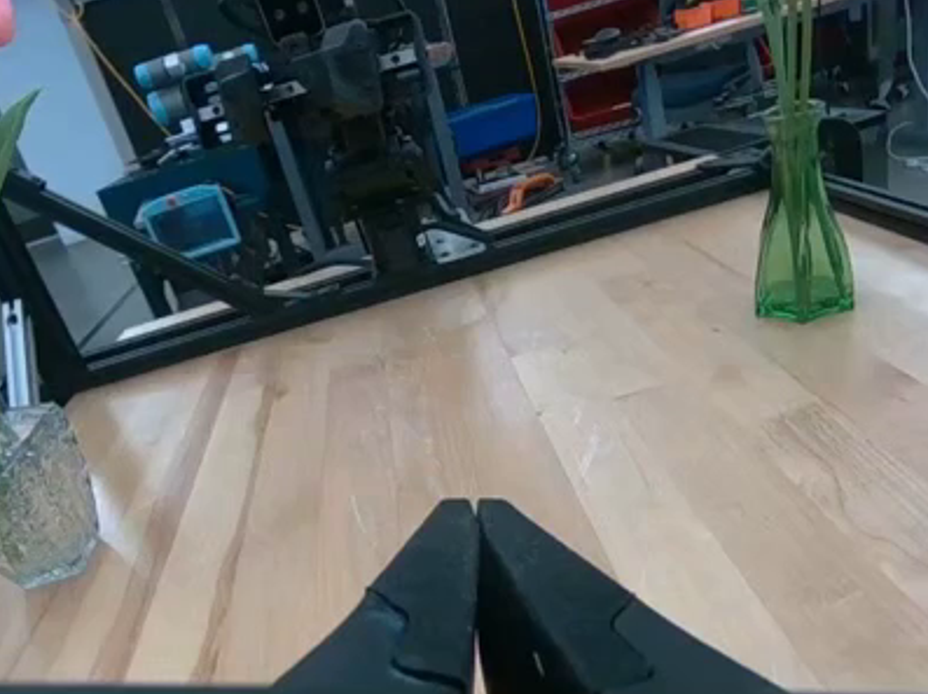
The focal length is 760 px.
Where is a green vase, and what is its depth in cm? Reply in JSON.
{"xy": [807, 290], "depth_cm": 46.9}
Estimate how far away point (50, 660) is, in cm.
38.7
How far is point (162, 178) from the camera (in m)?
2.832
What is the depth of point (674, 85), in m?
3.615
